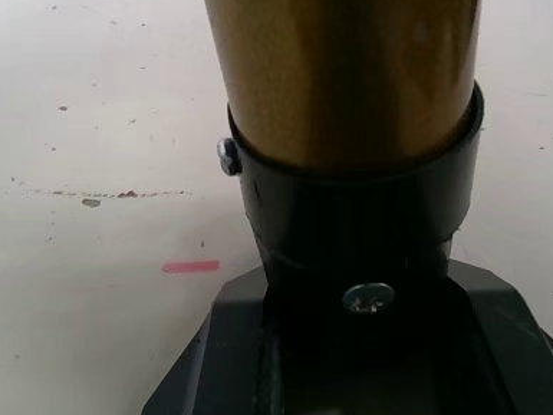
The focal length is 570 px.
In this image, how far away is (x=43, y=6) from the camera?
0.183 meters

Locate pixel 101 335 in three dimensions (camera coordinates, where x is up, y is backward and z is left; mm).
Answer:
(-22, -99, 31)

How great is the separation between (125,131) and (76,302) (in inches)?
1.87

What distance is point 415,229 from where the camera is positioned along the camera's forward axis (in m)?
0.067

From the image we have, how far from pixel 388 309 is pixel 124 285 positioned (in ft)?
0.176

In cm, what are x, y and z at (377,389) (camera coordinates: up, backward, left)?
(-2.9, -8.7, -1.6)

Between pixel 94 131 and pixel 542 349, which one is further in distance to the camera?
pixel 94 131

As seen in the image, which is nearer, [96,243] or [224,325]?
[224,325]

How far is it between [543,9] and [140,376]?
157 mm

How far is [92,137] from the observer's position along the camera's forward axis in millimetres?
136

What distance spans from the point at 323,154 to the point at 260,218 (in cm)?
1.4

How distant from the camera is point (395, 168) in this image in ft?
0.200

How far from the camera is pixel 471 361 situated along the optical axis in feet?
0.226

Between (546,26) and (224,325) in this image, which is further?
(546,26)

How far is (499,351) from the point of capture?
65 mm

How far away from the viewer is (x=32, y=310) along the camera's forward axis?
0.104m

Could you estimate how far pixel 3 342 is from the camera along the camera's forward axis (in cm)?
10.0

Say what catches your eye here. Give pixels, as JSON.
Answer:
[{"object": "gold barrel", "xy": [341, 6]}]
